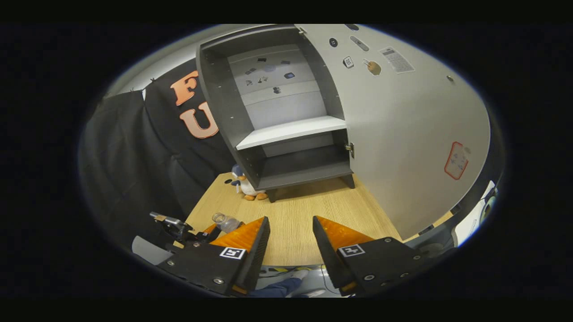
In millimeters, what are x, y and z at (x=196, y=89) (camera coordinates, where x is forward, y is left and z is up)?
(654, 580, 543)

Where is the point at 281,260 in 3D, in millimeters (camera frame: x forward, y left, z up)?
(320, 17, -312)

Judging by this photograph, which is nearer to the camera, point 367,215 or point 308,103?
point 367,215

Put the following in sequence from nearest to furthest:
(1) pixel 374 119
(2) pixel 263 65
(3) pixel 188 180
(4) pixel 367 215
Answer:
(1) pixel 374 119 → (4) pixel 367 215 → (2) pixel 263 65 → (3) pixel 188 180

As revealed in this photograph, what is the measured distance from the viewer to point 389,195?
0.849ft

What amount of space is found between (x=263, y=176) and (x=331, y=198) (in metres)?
0.30

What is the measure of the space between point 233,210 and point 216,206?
12.7 centimetres

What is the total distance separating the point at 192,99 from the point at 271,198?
83.5cm

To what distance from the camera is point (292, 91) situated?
639 mm

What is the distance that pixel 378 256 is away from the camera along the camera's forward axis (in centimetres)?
5.4

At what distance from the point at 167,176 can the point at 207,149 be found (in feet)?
1.44

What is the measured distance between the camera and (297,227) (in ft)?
1.38

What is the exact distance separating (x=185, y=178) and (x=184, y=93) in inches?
26.62

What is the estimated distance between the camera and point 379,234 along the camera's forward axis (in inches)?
11.92

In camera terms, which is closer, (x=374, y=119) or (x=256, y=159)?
(x=374, y=119)

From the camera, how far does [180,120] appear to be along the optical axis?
71.7cm

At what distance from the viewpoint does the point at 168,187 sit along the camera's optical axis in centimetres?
82.3

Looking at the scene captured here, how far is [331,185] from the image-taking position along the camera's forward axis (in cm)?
58.2

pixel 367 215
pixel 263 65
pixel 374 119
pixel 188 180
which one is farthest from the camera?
pixel 188 180

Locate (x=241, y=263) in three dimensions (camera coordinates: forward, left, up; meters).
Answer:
(0.062, 0.027, -0.066)

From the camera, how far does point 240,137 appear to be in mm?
512

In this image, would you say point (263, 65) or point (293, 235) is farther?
point (263, 65)

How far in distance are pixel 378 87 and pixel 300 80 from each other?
0.56 m
